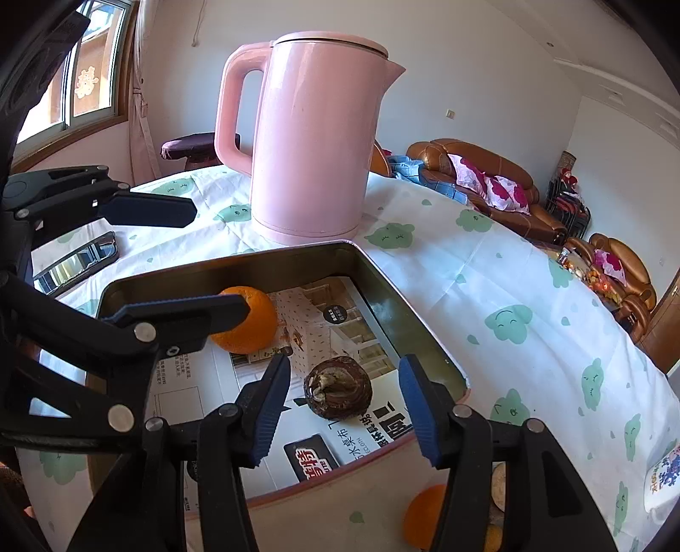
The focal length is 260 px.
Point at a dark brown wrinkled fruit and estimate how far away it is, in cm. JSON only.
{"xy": [338, 392], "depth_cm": 13.5}
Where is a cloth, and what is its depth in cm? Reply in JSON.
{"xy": [534, 344], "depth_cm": 21.7}
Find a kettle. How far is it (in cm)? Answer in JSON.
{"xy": [324, 83], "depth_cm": 17.3}
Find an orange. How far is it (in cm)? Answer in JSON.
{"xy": [256, 332], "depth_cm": 14.8}
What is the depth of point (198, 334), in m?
0.078
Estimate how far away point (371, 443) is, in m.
0.131
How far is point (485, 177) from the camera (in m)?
2.078
